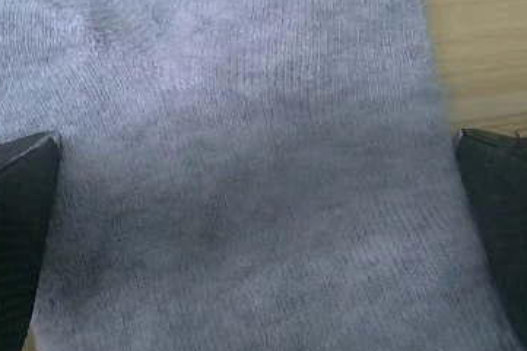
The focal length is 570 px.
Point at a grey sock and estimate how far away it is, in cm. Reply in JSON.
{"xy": [266, 280], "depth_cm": 8.9}
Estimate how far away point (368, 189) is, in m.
0.096
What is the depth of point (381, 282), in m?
0.090
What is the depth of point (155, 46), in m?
0.104
